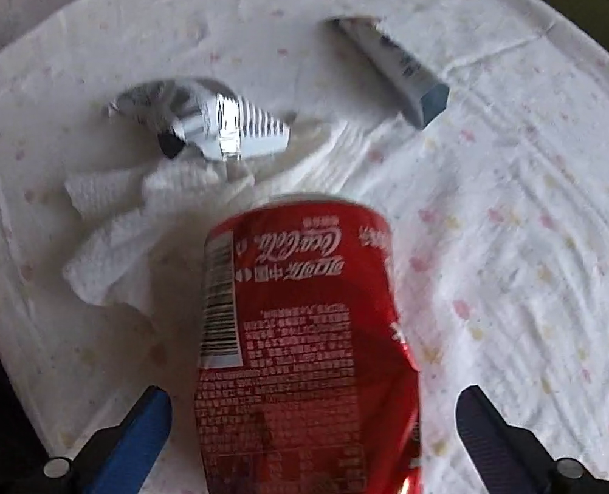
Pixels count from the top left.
camera to pixel (x=588, y=429) longer than camera to pixel (x=525, y=463)? Answer in JSON. -> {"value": true}
Tell me the distance between the camera and pixel (x=403, y=75). Answer in centimeters. Answer in JSON. -> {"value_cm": 18.2}
Which is farther out, pixel (x=521, y=247) or pixel (x=214, y=306)? Answer in JSON. -> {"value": "pixel (x=521, y=247)"}
Looking at this photo, what's the depth of pixel (x=262, y=449) in centimeters? Answer in JSON. -> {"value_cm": 8.6}
i need the depth for pixel (x=479, y=170)
Answer in centimeters. Answer in JSON. -> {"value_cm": 19.2}
Checking: how far is pixel (x=525, y=463) from pixel (x=479, y=170) in centimeters? Answer in JSON. -> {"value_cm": 16.6}
what is distance between pixel (x=262, y=449) and pixel (x=521, y=247)
Answer in centimeters. Answer in JSON. -> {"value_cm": 16.3}
